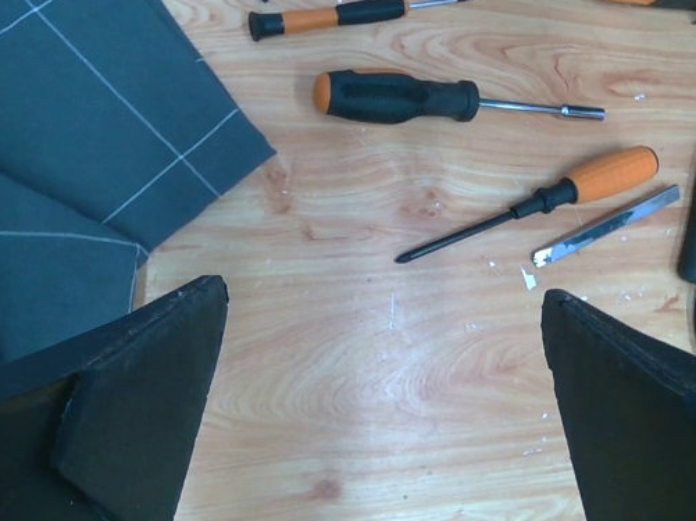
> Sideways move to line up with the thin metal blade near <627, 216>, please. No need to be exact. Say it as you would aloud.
one hundred sixty-two millimetres to the right
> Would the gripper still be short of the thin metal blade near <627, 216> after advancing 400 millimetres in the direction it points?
no
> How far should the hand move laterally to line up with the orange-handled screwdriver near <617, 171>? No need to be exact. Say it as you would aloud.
one hundred forty-six millimetres to the right
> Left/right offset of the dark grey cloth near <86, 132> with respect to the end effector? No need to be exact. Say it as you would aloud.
one hundred forty-eight millimetres to the left
